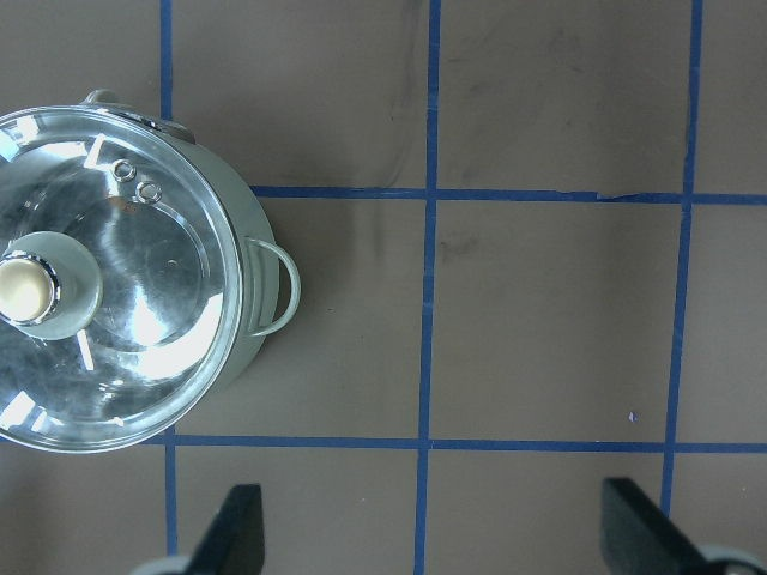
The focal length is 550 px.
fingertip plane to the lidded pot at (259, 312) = 28.0 centimeters.
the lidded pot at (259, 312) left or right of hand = Left.
